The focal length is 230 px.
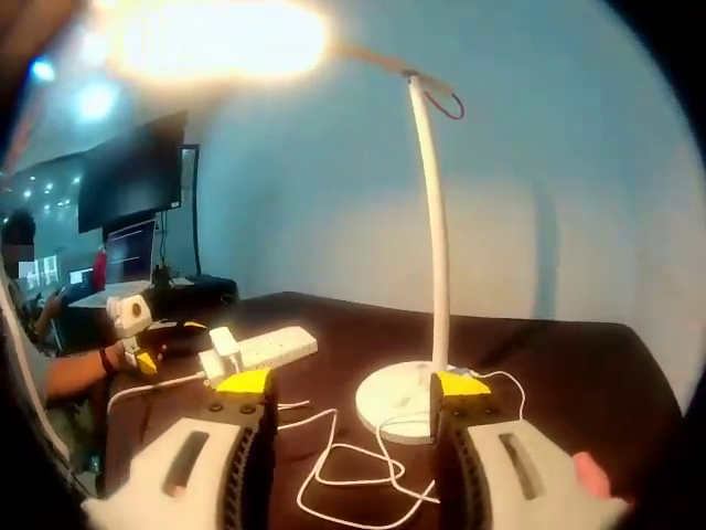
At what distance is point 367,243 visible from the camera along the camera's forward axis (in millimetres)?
667

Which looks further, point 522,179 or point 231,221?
point 231,221

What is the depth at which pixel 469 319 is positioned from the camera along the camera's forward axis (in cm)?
47.3

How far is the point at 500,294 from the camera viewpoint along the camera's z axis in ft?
1.44

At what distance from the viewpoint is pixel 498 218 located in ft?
1.37

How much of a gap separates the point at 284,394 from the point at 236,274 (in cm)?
138.9

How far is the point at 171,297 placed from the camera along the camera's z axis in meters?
1.10

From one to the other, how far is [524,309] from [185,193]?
3147 millimetres

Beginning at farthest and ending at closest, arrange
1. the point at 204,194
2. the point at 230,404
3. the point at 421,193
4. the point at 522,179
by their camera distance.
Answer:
1. the point at 204,194
2. the point at 421,193
3. the point at 522,179
4. the point at 230,404

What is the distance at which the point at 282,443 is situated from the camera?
0.595ft

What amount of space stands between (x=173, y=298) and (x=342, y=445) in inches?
57.05

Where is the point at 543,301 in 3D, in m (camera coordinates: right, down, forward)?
(0.400, 0.073, 0.371)

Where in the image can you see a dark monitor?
(138, 171)

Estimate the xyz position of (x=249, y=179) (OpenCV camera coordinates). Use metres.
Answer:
(-0.586, -0.497, 1.160)

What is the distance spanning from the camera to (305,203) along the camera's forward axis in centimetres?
84.4

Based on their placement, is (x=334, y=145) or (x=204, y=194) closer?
(x=334, y=145)

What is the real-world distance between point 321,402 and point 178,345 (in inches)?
15.34

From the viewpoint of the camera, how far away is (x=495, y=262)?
436 mm

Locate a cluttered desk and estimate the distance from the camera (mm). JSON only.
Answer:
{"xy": [182, 293], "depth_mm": 1180}
